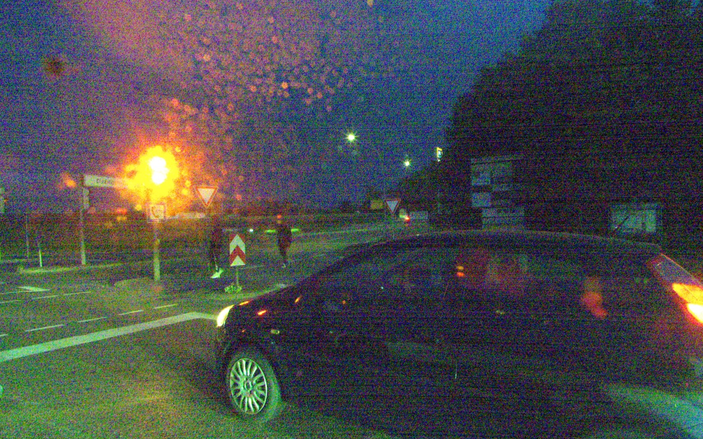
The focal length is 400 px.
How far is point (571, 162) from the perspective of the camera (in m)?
19.4

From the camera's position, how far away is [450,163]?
26.2 metres

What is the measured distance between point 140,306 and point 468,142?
22920mm

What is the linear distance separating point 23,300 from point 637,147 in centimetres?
2552

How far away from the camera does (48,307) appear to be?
8.16 metres

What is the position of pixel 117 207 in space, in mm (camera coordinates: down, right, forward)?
(-313, -6646, 11563)

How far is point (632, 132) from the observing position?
19119mm

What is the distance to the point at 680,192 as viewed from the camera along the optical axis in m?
20.4

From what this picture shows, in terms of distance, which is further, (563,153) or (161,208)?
(563,153)

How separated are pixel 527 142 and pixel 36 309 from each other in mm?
24436

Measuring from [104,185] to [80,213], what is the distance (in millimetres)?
1513

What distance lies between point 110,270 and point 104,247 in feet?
57.3

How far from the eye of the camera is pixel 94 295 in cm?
961

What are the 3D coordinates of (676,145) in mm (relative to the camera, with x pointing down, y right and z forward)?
(-3590, 16306, 19964)

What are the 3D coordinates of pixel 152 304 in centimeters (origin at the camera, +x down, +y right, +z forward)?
(169, -408, 833)

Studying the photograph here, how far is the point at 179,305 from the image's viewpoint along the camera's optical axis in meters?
8.33

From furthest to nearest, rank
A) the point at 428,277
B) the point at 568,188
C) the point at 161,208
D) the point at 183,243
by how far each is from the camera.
the point at 183,243 → the point at 568,188 → the point at 161,208 → the point at 428,277

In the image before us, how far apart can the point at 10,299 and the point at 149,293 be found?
2790 mm

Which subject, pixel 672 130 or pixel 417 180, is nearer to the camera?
pixel 672 130

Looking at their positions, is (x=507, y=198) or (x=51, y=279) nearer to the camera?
(x=51, y=279)

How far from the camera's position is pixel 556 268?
2178mm

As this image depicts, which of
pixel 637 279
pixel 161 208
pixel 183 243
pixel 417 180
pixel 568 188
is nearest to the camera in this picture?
pixel 637 279

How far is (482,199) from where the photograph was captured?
25214mm
